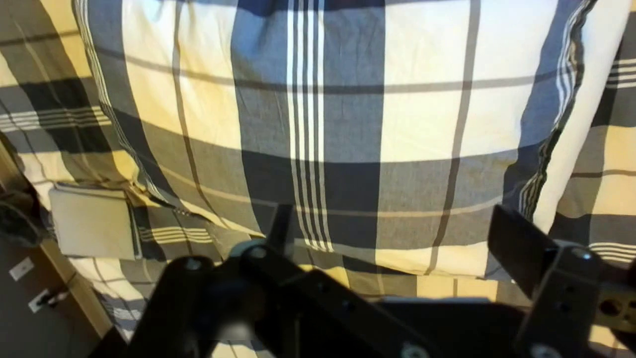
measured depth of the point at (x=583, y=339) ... 0.072 m
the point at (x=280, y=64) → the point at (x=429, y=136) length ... 0.164 m
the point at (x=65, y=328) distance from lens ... 2.245 m
